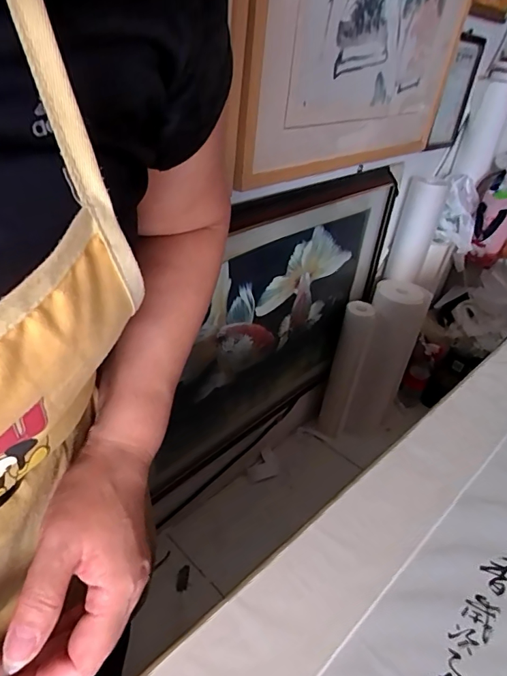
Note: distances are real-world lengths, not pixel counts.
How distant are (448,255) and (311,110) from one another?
94.3 centimetres

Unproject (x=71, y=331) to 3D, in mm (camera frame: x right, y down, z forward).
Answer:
(-62, -2, 151)

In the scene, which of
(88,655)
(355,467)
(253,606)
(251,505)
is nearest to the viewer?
(88,655)

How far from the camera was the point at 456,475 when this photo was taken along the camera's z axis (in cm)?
39.3

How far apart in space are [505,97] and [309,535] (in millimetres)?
1775

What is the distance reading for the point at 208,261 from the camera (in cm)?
35.3

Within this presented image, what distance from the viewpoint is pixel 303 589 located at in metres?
0.300

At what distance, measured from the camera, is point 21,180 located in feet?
0.448

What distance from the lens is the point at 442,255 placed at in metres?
1.503

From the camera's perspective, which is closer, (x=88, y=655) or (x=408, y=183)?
(x=88, y=655)

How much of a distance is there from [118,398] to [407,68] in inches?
43.39

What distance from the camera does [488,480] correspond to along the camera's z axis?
384 millimetres

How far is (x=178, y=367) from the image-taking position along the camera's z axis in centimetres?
33.1

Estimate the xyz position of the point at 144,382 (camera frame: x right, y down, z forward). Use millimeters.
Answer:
(-74, 31, 302)

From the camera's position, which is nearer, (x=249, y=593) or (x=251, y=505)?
(x=249, y=593)

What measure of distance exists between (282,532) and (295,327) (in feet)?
1.980

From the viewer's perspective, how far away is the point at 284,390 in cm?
144.3

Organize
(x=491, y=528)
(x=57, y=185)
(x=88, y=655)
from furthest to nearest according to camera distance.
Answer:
1. (x=491, y=528)
2. (x=88, y=655)
3. (x=57, y=185)

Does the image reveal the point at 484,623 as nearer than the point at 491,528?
Yes

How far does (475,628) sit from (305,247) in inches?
35.11

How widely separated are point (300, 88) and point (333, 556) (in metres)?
0.747

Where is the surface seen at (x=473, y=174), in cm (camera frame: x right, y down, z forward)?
(82.1, -60.8, 164.5)

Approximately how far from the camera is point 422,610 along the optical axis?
0.295 meters
